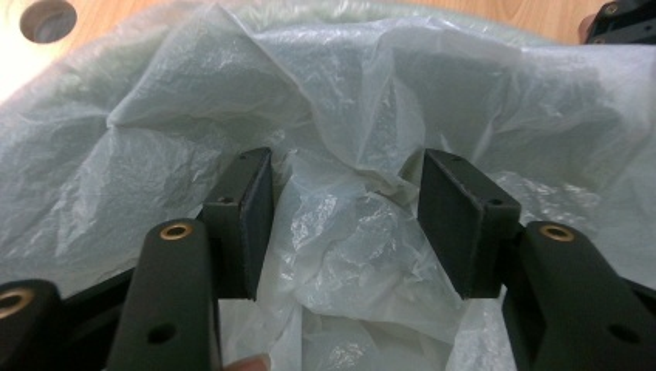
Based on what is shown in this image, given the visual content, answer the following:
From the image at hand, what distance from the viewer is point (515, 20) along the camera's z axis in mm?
319

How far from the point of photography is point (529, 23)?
0.319 m

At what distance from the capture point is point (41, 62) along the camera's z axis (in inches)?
11.64

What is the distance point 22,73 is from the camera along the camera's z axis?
29.3 centimetres

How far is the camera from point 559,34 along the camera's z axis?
0.316 metres

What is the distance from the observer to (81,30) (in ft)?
1.002

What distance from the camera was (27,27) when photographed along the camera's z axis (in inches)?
12.01

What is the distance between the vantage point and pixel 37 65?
0.295 m
